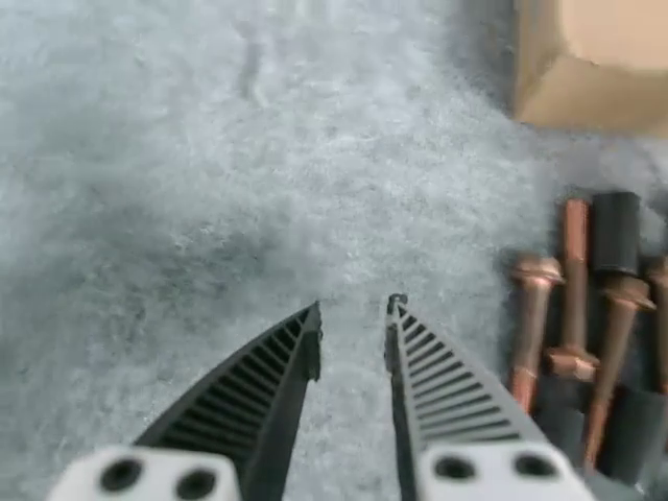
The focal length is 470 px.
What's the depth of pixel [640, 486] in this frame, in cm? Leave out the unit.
16.6

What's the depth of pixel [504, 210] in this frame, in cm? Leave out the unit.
20.9

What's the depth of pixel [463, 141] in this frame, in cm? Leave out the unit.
21.8

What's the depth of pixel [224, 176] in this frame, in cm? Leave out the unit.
21.4

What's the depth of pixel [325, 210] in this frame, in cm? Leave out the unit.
20.9

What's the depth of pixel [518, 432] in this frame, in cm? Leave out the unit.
8.1

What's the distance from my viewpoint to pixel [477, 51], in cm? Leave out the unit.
23.1

